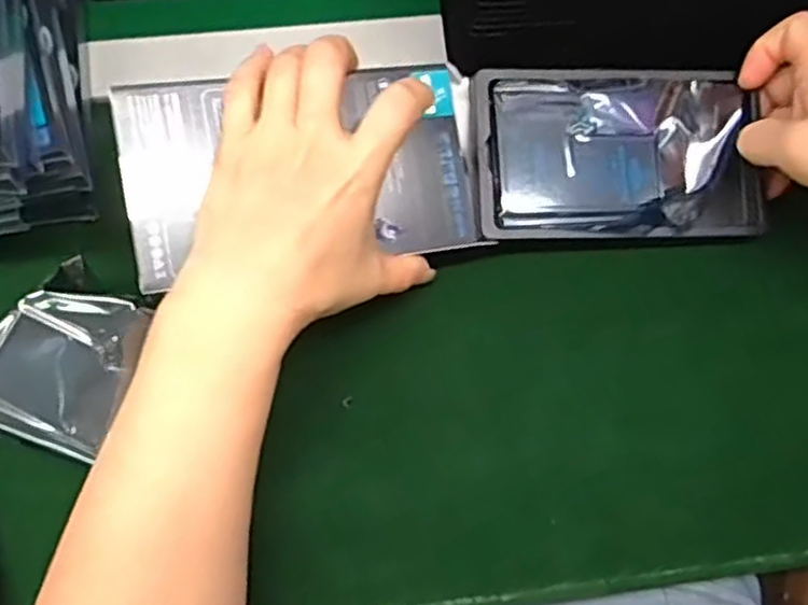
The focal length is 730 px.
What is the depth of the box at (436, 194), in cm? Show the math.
Endpoints: (120, 178), (745, 119)
True size: about 32.3 cm
Size in the image = sqrt((745 - 120)^2 + (178 - 119)^2) = 628 px
Distance = focal length * true size / size in the image = 730 * 32.3 / 628 = 37.5 cm
